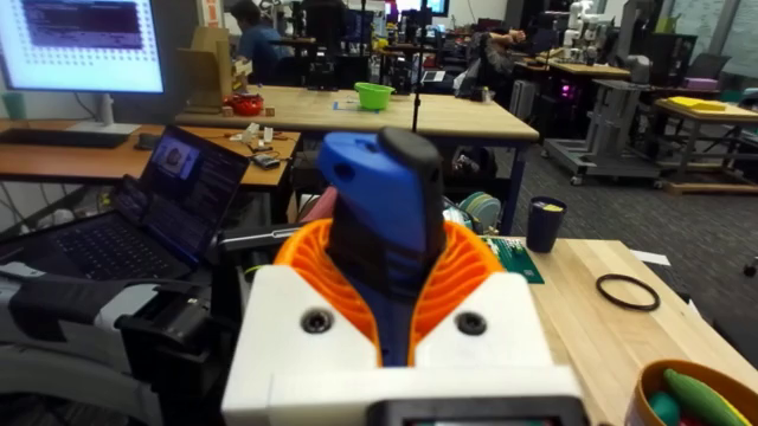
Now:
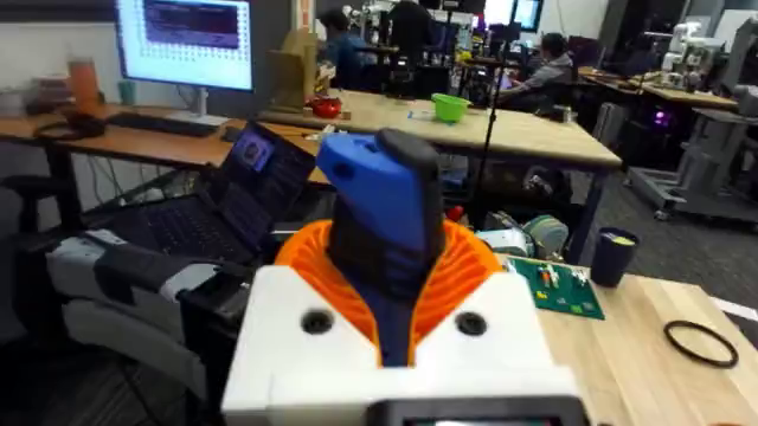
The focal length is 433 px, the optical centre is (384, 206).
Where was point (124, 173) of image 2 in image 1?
[23, 196]
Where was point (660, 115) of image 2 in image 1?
[566, 88]
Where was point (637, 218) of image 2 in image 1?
[556, 185]
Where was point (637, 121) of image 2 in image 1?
[547, 95]
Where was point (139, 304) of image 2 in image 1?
[69, 339]
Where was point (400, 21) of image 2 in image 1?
[314, 12]
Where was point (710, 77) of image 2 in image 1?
[605, 50]
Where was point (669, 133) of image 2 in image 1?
[575, 104]
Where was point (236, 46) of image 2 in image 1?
[139, 46]
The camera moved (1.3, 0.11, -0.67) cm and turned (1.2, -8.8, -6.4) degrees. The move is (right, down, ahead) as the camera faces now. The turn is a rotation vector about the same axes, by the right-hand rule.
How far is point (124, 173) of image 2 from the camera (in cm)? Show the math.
Same point in image 1: (23, 196)
Lens distortion: small
Without the rotation = (23, 196) rotated by (-1.2, 8.8, 6.4) degrees = (126, 173)
Disparity in x = 126 - 124 = 2 px, too small to triangulate
Depth ≈ 264.1 cm
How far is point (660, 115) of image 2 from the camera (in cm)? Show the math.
Same point in image 1: (566, 88)
Lens distortion: small
Without the rotation = (566, 88) rotated by (-1.2, 8.8, 6.4) degrees = (662, 115)
Disparity in x = 662 - 660 = 2 px, too small to triangulate
Depth ≈ 425.7 cm
